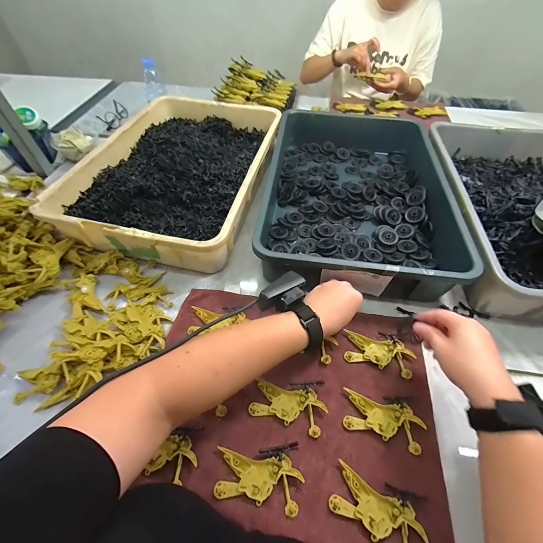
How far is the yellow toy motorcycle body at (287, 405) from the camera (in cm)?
37.3
